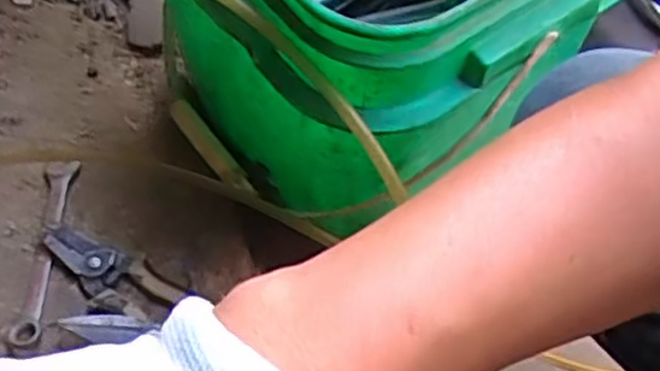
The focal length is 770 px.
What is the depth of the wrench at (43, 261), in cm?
61.7
